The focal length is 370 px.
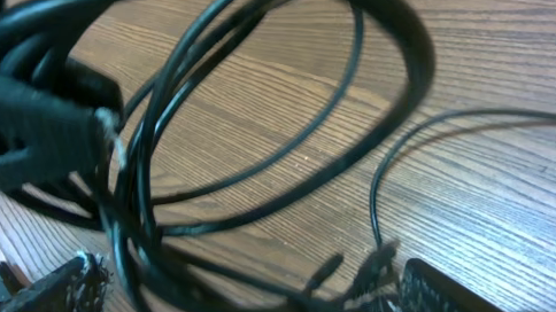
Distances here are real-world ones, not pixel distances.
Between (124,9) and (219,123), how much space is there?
1.064 feet

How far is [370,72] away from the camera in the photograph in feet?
1.187

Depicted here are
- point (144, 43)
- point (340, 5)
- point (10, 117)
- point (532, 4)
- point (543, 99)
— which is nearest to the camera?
point (10, 117)

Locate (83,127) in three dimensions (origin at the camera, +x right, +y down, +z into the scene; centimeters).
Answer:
(-3.9, -0.6, 7.3)

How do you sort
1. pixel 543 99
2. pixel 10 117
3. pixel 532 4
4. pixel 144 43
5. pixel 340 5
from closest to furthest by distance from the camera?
pixel 10 117 → pixel 543 99 → pixel 532 4 → pixel 340 5 → pixel 144 43

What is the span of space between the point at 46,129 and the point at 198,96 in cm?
37.6

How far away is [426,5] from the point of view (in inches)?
14.44

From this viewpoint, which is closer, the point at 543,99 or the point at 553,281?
the point at 553,281

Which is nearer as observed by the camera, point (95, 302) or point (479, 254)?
point (95, 302)

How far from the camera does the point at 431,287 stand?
83 millimetres

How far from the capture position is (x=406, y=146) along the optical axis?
32.1cm

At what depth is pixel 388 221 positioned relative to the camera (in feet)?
0.997

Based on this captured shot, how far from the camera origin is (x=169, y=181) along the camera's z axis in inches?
16.02

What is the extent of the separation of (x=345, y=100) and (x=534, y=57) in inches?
6.12

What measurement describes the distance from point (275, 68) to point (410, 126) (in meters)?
0.161

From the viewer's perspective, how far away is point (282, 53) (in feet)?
1.360

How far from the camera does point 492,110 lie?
0.306m

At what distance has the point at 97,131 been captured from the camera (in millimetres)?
75

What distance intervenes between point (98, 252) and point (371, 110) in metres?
0.328

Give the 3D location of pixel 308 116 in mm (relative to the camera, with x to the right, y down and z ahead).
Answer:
(30, -40, 370)

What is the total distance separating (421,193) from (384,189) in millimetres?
28

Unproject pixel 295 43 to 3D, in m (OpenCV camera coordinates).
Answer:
(0.020, -0.127, 0.413)

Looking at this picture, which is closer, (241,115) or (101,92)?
(101,92)
